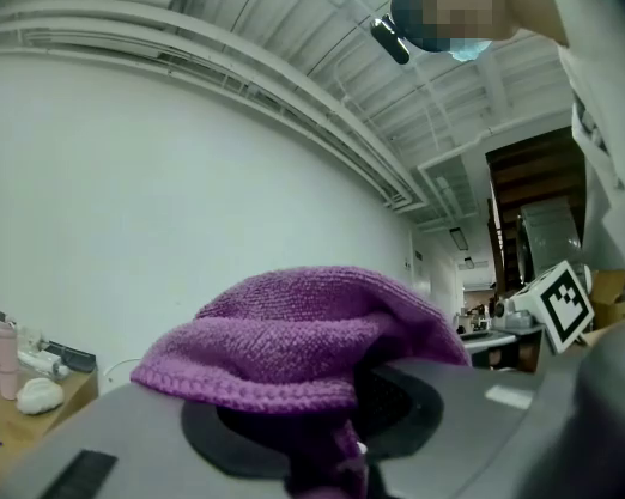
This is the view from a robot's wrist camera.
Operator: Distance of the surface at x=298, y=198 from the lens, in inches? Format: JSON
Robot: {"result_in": 56.4}
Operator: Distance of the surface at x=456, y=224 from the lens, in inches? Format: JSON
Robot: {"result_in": 110.0}
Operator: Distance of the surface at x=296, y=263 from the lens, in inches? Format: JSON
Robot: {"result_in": 51.2}
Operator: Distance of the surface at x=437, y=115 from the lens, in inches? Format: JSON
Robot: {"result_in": 54.1}
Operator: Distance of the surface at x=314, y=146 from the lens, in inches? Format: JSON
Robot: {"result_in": 66.5}
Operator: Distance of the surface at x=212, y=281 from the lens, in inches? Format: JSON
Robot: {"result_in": 36.1}
